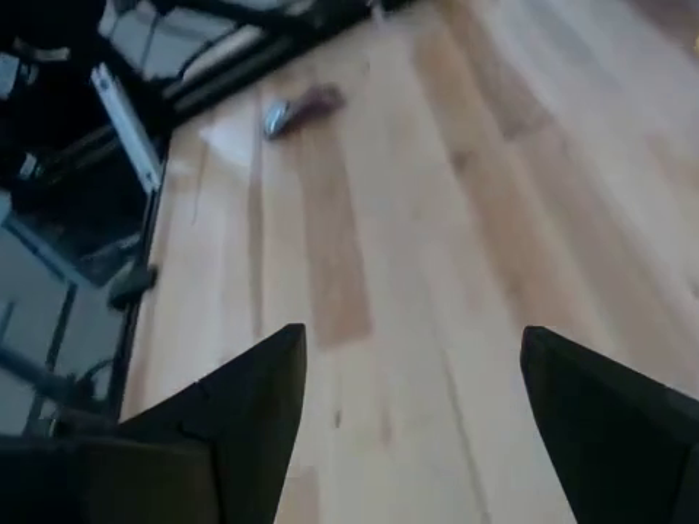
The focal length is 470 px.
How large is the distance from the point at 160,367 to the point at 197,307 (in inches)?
2.25

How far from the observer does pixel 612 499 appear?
0.071m

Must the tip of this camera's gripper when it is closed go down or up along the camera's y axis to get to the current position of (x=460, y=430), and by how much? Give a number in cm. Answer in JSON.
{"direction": "down", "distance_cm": 7.4}

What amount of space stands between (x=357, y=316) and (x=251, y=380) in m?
0.257

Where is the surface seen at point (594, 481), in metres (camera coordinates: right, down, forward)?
(0.041, 0.036, 0.076)

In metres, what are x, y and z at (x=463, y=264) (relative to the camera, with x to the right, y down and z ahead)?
(0.077, 0.001, 0.314)

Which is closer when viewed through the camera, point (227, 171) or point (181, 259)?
point (181, 259)

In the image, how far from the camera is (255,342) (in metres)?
0.366

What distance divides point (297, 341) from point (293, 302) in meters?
0.276

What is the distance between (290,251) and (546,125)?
0.224 meters

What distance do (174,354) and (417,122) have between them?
287mm

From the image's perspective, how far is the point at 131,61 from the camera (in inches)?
23.03

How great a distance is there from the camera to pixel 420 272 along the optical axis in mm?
327

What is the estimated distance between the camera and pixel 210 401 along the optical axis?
0.070 meters

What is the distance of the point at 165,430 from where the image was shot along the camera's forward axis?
61mm

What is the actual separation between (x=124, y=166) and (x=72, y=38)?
0.168 metres

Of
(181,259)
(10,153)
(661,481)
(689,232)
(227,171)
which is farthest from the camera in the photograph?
(10,153)

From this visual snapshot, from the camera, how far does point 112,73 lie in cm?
57.3

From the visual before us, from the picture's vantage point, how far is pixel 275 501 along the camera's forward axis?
0.086 metres

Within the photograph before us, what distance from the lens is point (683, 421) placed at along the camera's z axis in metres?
0.062

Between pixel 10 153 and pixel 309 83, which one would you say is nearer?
pixel 309 83

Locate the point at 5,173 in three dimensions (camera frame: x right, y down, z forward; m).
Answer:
(-0.487, -0.125, 0.686)

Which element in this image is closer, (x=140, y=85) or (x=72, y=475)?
(x=72, y=475)

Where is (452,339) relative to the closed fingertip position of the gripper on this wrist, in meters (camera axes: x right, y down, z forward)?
(0.048, 0.029, 0.180)

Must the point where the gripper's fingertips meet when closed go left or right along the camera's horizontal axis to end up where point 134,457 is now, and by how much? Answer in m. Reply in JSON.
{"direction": "left", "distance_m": 0.035}

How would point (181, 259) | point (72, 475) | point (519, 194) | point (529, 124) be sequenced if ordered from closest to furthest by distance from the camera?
point (72, 475), point (519, 194), point (529, 124), point (181, 259)

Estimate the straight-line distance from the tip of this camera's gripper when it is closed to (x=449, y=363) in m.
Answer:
0.184
